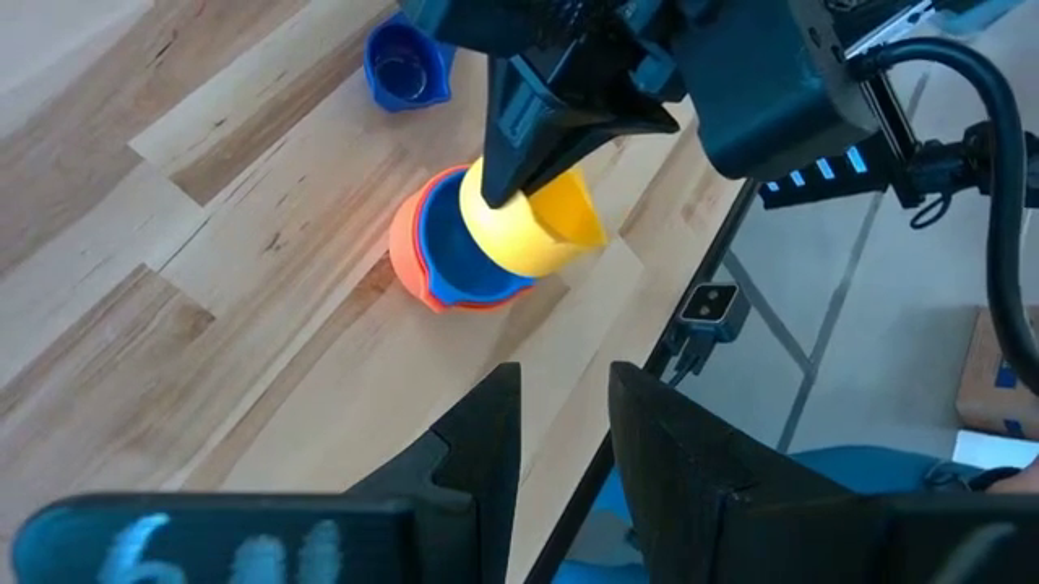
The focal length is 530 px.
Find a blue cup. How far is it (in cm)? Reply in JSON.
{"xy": [409, 62], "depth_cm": 33.8}
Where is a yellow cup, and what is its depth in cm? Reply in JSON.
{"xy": [531, 234], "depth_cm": 23.8}
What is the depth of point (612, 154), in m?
0.444
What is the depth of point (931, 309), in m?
2.896
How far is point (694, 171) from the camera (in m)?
0.501
